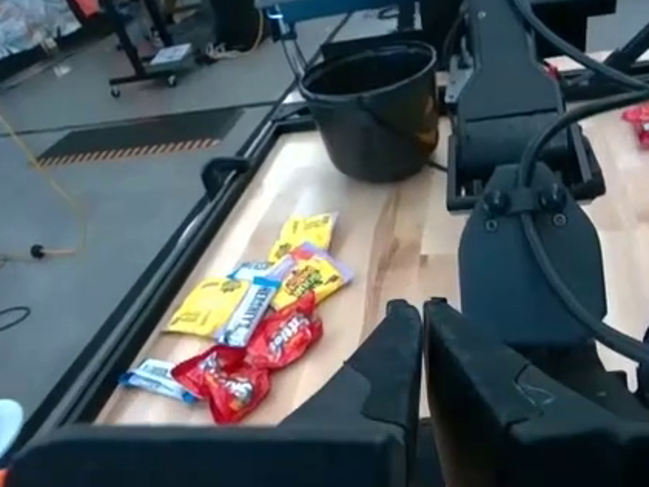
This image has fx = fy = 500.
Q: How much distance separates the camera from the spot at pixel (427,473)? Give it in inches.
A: Around 10 inches.
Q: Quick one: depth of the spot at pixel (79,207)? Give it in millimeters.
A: Somewhere near 2837 millimeters.
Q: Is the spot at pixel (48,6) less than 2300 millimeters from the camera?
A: No
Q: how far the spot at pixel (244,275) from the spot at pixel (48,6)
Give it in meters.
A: The distance is about 6.16 meters.
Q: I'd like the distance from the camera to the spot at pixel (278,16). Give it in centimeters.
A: It's about 109 centimeters away.
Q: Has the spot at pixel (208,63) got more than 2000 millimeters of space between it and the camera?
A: Yes
